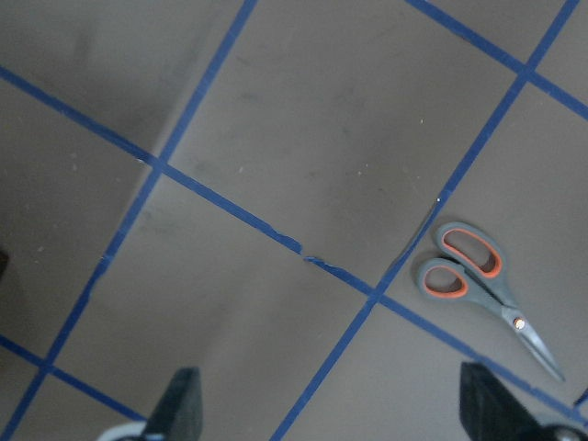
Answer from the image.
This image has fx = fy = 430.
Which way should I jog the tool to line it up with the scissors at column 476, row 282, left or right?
Right, judging by the image.
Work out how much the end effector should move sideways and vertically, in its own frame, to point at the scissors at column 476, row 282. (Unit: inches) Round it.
You'd move 6 inches to the right and 1 inch down.
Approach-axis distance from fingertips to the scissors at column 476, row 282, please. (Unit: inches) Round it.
About 10 inches, forward only.
